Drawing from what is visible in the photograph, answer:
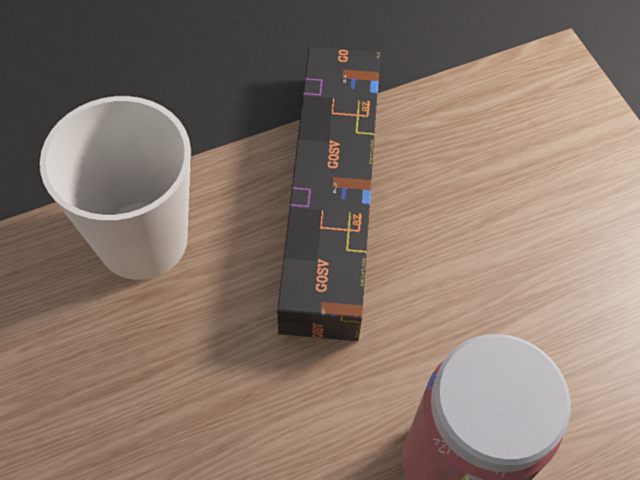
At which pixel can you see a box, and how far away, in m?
(330, 197), 0.511 m

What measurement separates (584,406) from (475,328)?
7.3 centimetres

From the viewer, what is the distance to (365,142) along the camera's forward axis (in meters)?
0.530

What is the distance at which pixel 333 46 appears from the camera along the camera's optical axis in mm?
611

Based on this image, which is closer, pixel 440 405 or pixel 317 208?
pixel 440 405

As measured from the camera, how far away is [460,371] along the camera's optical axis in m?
0.377

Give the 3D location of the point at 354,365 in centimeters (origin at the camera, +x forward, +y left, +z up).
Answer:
(49.8, -2.0, -7.1)

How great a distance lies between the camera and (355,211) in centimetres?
50.7

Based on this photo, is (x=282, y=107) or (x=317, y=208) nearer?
(x=317, y=208)

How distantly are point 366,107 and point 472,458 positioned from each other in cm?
24.9

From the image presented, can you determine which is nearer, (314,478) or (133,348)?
(314,478)

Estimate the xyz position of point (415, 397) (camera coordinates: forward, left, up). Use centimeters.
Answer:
(49.0, -5.3, -8.8)

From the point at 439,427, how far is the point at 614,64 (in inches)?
13.54

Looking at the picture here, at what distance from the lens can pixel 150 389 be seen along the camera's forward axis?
489 mm

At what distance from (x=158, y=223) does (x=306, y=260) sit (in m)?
0.085

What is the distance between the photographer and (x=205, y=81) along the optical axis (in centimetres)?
59.3

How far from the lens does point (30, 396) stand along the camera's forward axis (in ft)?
1.593

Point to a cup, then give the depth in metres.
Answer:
(121, 178), 0.520 metres

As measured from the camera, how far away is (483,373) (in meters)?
0.377
